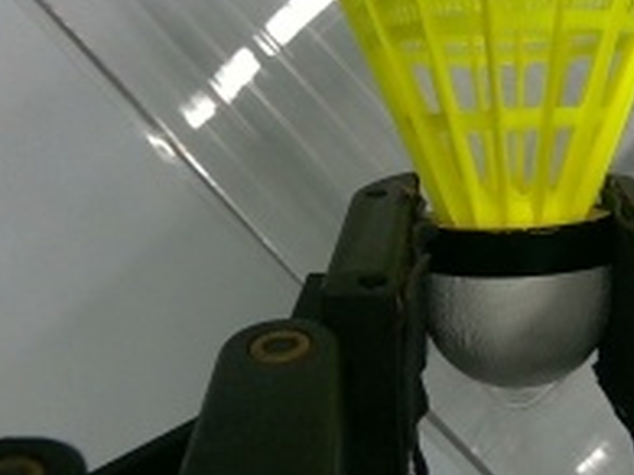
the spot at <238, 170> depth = 18 cm
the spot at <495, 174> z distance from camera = 9 cm
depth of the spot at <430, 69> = 9 cm
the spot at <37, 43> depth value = 19 cm
